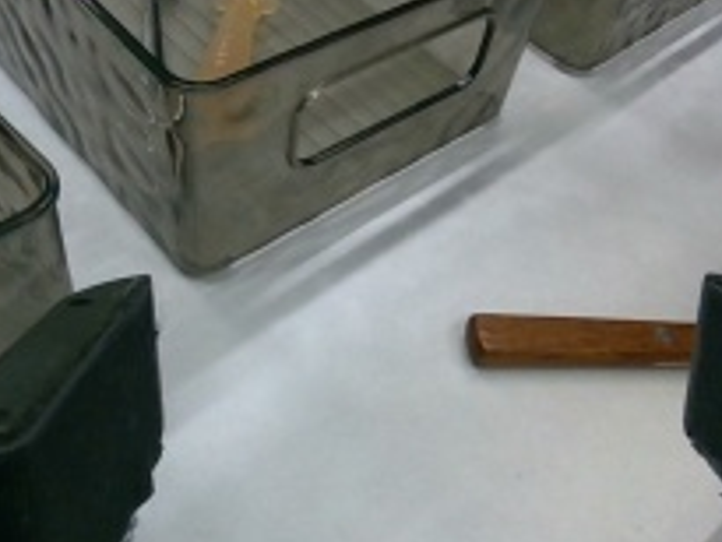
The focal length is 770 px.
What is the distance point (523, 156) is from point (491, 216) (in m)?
0.04

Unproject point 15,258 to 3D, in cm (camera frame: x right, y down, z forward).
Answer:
(-7.0, -0.2, 15.4)

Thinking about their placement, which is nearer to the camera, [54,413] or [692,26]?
[54,413]

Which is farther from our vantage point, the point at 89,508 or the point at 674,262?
the point at 674,262

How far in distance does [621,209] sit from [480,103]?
0.217 feet

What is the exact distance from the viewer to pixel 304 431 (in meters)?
0.21

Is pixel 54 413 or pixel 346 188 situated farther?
pixel 346 188

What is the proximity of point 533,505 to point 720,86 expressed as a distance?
0.23 meters

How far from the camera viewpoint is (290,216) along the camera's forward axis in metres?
0.24

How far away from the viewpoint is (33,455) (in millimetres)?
65

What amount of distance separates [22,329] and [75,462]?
0.359ft

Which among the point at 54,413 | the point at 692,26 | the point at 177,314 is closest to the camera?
the point at 54,413

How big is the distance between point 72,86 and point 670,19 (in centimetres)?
28.2

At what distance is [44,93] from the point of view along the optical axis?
258 millimetres

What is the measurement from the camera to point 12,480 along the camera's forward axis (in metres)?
0.06

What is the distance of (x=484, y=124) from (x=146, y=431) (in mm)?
237

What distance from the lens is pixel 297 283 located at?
243 millimetres

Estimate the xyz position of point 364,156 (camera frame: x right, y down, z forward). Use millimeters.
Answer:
(1, -38, 253)

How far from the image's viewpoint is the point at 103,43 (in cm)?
19.9

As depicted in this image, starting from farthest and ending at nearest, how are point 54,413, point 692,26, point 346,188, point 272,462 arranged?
point 692,26 > point 346,188 > point 272,462 > point 54,413

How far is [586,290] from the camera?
25.8 cm

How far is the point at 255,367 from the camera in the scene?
22.3cm

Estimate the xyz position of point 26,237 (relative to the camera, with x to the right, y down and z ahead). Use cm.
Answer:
(-6.7, -0.7, 15.2)
